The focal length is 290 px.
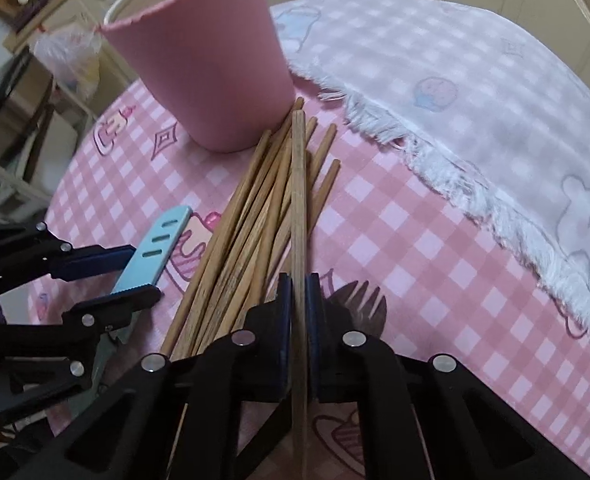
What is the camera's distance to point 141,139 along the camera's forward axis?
0.199 m

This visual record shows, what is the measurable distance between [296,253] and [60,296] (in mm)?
202

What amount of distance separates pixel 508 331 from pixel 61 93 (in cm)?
120.9

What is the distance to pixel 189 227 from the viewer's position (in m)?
0.168

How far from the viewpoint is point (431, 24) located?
6.81 inches

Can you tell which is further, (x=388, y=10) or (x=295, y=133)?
(x=388, y=10)

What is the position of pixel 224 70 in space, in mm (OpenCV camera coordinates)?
(-34, -78, 116)

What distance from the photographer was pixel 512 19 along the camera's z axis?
44.1 centimetres

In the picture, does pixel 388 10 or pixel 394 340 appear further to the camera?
pixel 388 10

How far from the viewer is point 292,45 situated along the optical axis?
192mm

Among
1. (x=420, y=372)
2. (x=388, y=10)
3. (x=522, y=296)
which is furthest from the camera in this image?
(x=388, y=10)

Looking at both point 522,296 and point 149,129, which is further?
point 149,129

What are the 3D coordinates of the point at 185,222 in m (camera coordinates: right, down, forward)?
(-0.067, -0.010, 0.169)

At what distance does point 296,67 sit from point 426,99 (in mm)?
89

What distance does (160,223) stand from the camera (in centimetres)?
17.1

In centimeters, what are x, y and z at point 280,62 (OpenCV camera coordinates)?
(-0.8, -9.9, 14.2)

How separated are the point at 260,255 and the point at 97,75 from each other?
1.200 metres

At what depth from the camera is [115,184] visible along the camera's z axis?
193 millimetres

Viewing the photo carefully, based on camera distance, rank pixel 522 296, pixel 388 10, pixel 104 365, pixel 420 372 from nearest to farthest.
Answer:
pixel 420 372 → pixel 522 296 → pixel 104 365 → pixel 388 10

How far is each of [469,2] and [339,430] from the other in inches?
44.29

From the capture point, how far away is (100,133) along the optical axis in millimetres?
218

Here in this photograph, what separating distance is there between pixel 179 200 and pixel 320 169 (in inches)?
3.58

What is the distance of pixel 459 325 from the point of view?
4.83 inches
